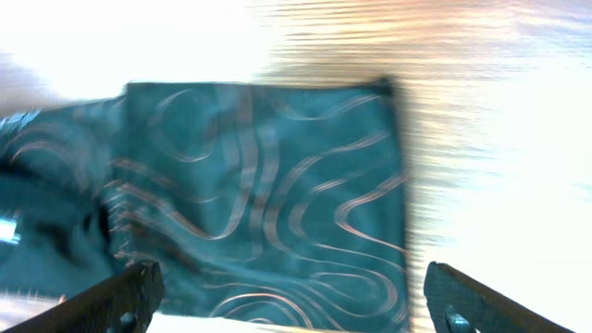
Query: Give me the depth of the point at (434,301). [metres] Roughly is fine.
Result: About 0.09 metres
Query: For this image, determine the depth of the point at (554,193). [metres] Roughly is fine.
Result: About 0.18 metres
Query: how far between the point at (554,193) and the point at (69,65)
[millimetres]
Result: About 331 millimetres
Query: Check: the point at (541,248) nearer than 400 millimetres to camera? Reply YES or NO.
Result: YES
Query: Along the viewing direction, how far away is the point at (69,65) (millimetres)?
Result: About 213 millimetres
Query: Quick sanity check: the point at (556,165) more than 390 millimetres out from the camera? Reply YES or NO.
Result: NO
